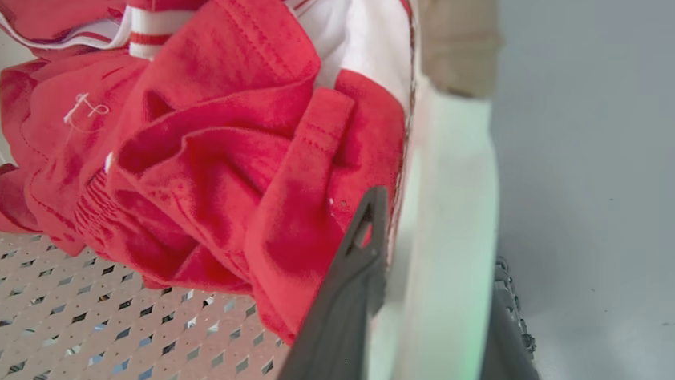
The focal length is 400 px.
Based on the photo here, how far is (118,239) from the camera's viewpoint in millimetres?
211

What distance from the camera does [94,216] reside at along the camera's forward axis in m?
0.216

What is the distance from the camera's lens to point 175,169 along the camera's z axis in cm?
17.6

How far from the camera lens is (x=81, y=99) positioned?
0.726ft

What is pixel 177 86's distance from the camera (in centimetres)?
18.0

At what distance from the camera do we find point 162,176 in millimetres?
176

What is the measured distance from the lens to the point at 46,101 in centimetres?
23.0

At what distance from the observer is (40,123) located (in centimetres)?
23.5
